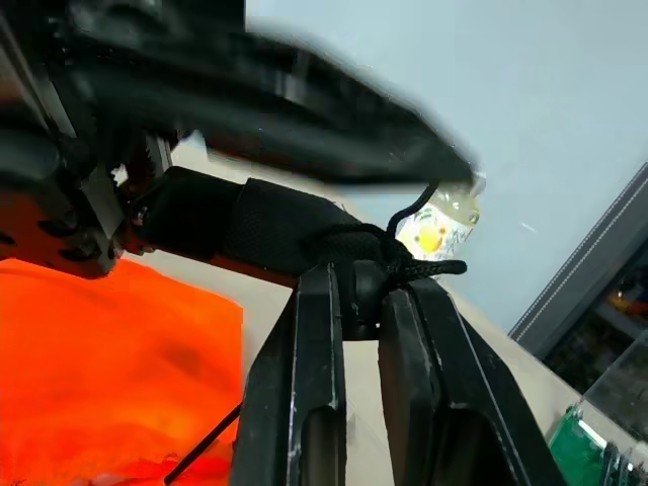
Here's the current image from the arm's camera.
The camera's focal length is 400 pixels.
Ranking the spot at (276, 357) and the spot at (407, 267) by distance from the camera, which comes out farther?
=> the spot at (407, 267)
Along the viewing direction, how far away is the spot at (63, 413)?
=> about 16.9 centimeters
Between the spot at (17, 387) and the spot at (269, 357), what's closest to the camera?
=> the spot at (269, 357)
